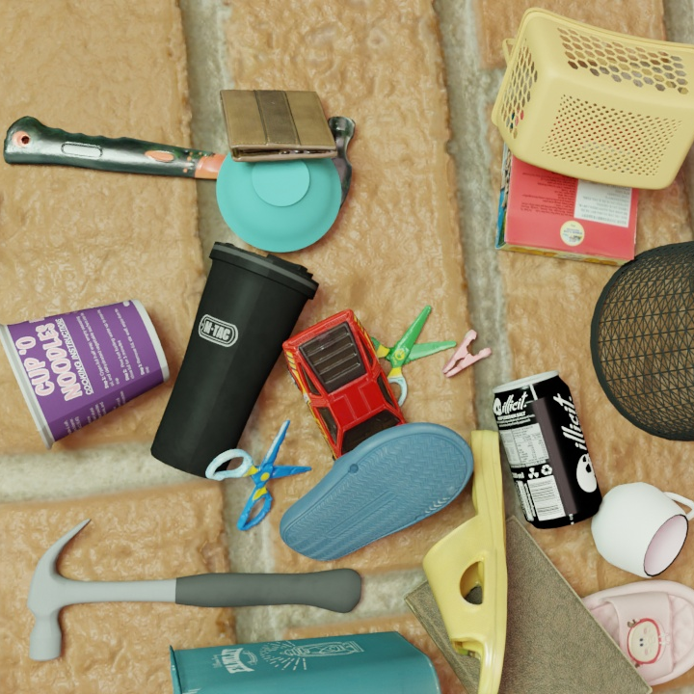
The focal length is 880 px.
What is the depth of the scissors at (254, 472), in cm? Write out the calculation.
Opposite edges: (205, 474), (290, 422)
Physical span across the view ≈ 9.4 cm
Apparent span = √((290 − 205)² + (474 − 422)²) = 100 px
Depth = focal length × physical span ÷ apparent span = 880 × 9.4 ÷ 100 = 82.7 cm
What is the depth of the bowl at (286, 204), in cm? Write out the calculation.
Opposite edges: (216, 199), (342, 199)
Physical span across the view ≈ 12.1 cm
Apparent span = 342 − 216 = 126 px
Depth = focal length × physical span ÷ apparent span = 880 × 12.1 ÷ 126 = 84.5 cm
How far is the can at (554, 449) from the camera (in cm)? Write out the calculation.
Opposite edges: (525, 377), (567, 524)
Physical span across the view ≈ 15.4 cm
Apparent span = √((567 − 525)² + (524 − 377)²) = 153 px
Depth = focal length × physical span ÷ apparent span = 880 × 15.4 ÷ 153 = 88.6 cm
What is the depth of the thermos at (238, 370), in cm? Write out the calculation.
Opposite edges: (268, 255), (201, 477)
Physical span across the view ≈ 21.9 cm
Apparent span = √((268 − 201)² + (477 − 255)²) = 232 px
Depth = focal length × physical span ÷ apparent span = 880 × 21.9 ÷ 232 = 83.1 cm
